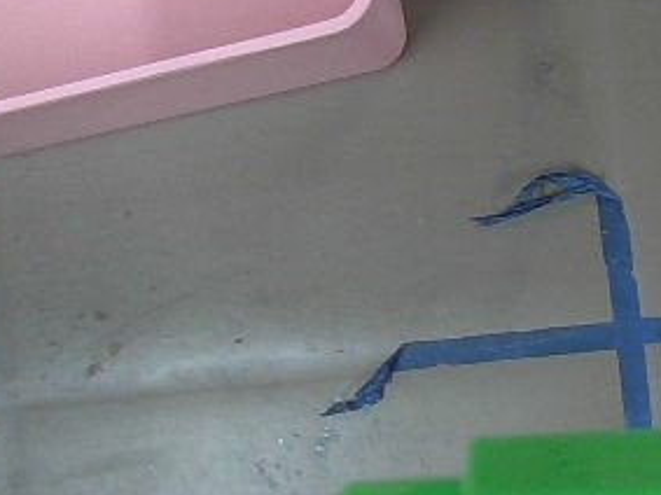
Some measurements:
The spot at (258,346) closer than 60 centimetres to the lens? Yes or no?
yes
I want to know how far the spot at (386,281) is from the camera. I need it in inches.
16.1 inches
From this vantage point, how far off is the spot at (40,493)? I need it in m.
0.442 metres
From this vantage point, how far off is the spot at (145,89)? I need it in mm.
344 millimetres
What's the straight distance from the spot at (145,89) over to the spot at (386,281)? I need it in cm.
11.7 centimetres
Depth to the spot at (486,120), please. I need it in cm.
39.9 centimetres
